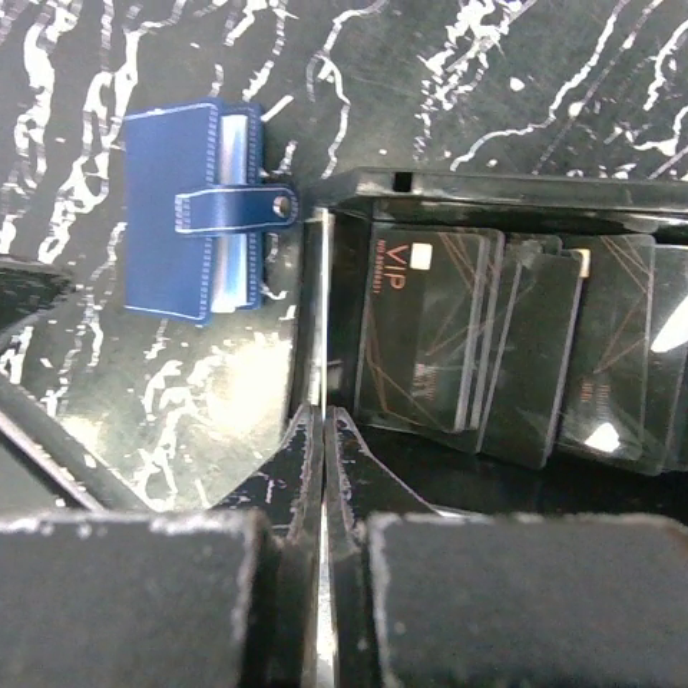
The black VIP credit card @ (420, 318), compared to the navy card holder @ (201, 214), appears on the right side in the image.
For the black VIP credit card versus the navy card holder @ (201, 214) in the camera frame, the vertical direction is down.
